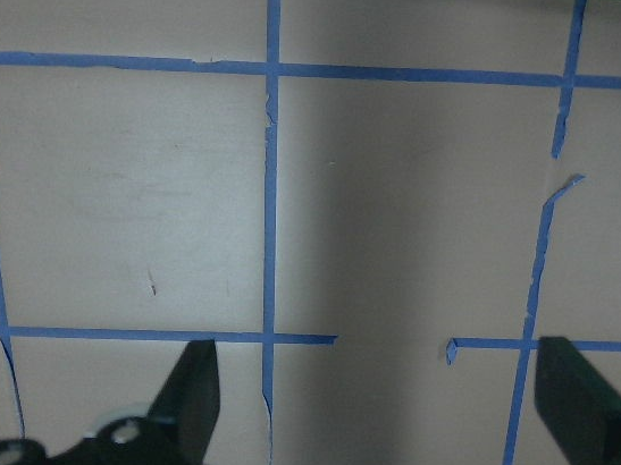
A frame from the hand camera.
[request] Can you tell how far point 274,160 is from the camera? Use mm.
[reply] about 444 mm
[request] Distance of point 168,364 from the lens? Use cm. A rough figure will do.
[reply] about 50 cm
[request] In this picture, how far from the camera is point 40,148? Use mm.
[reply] about 445 mm
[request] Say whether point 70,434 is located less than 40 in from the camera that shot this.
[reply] yes
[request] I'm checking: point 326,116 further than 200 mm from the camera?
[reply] yes
